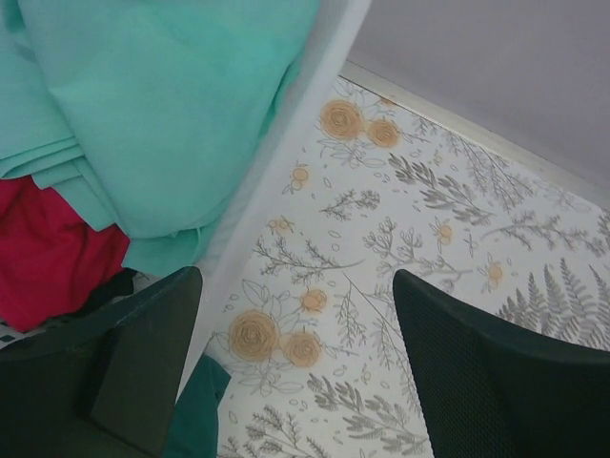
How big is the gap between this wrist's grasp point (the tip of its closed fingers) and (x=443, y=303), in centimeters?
6.2

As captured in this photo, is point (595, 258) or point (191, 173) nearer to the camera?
point (191, 173)

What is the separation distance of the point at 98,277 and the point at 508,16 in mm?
339

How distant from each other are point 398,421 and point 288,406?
9.0 cm

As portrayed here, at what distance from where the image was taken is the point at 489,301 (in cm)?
32.6

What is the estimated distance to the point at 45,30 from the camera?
0.19 metres

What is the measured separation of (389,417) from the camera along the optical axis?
11.68 inches

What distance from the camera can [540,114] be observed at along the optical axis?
32.9 cm

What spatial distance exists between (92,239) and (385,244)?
8.85 inches

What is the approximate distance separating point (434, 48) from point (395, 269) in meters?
0.19

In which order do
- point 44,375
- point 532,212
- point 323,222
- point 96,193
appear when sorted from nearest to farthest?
1. point 44,375
2. point 96,193
3. point 323,222
4. point 532,212

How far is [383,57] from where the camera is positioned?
0.35 metres

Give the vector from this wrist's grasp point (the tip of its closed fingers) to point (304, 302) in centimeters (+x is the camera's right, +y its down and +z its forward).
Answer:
(0.7, 3.9, 15.4)

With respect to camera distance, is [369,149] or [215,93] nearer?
[215,93]

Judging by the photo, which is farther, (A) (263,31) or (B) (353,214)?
(B) (353,214)

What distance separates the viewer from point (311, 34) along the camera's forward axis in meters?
0.29

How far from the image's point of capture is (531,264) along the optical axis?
33.8 centimetres

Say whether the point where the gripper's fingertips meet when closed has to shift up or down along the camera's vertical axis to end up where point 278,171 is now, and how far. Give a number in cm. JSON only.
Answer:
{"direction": "up", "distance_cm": 5.3}

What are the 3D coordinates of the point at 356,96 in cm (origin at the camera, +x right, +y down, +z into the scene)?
(5.5, -12.5, 34.4)

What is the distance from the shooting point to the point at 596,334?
1.097 ft

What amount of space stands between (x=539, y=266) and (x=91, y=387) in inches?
14.74

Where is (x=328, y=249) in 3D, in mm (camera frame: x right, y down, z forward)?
(26, 14, 315)

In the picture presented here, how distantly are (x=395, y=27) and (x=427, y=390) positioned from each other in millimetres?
302

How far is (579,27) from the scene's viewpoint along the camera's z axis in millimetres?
252

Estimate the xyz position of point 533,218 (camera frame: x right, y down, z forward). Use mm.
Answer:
(221, -13, 347)

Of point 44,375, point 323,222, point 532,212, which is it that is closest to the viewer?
point 44,375

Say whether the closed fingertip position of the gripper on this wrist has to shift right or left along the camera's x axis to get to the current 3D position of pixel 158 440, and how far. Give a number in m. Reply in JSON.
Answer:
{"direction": "left", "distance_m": 0.039}
